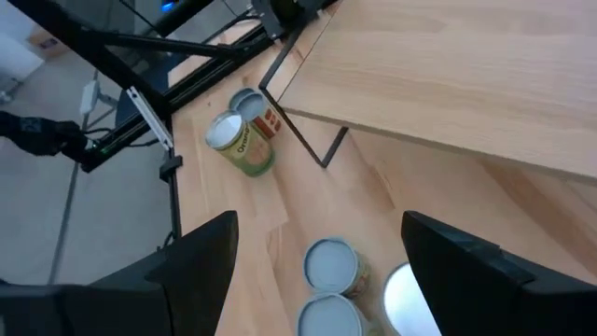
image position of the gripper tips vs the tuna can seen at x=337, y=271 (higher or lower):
Higher.
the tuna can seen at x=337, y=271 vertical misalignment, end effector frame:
Down 15.9 cm.
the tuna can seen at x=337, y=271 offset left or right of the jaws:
Right 3.2 cm.
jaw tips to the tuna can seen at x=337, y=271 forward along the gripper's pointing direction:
16.8 cm.
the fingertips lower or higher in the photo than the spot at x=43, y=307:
Higher.
